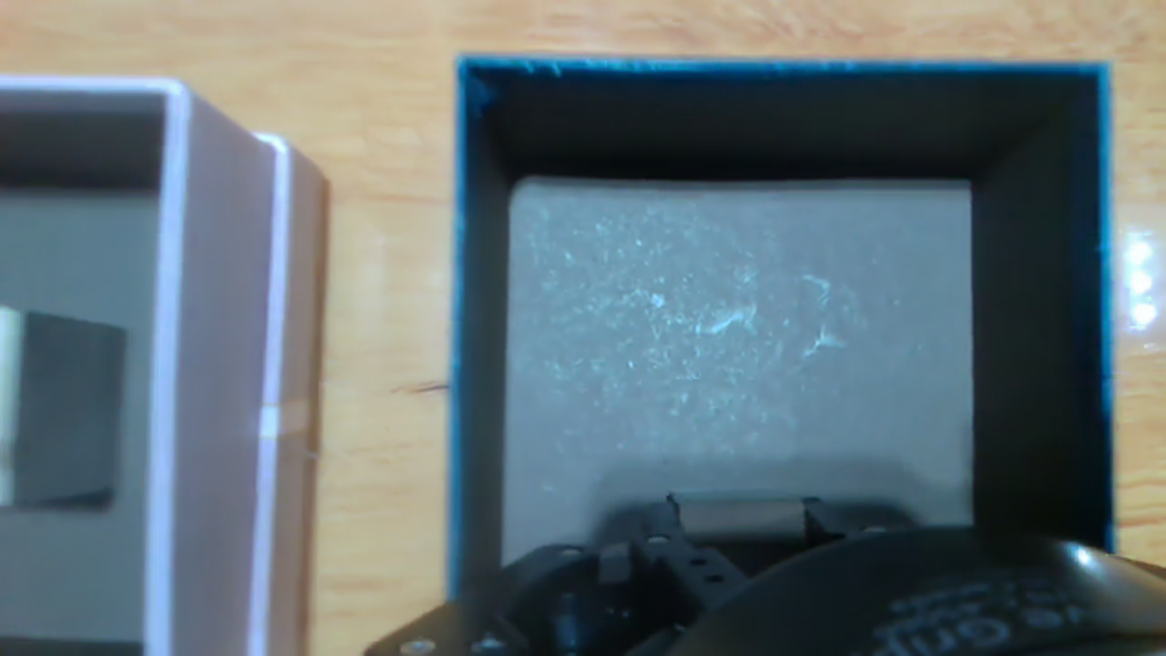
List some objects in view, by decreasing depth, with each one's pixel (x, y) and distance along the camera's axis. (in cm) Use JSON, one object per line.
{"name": "white box", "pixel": [155, 319], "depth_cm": 25.4}
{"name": "dark gray block", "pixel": [787, 338], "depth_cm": 25.2}
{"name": "blue square box", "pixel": [1032, 141], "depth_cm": 21.5}

